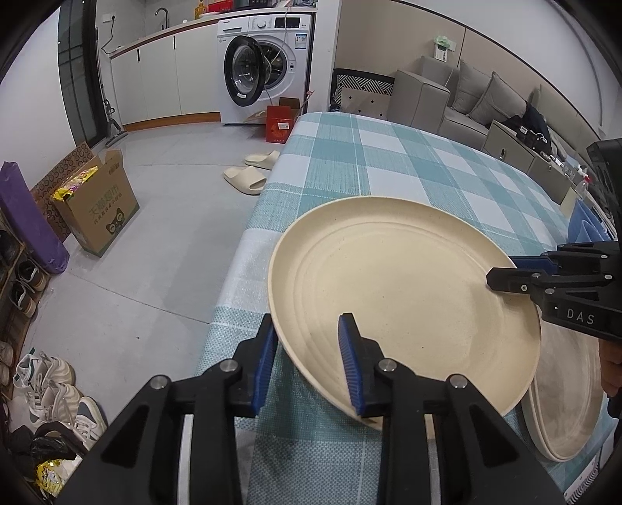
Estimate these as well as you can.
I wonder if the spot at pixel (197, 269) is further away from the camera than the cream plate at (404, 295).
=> Yes
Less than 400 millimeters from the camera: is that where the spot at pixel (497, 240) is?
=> Yes
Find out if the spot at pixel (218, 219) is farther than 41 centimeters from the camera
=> Yes
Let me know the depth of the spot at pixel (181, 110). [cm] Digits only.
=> 147.1
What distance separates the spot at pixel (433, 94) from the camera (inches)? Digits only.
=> 38.0
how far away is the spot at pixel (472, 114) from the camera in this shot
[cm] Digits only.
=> 124.8
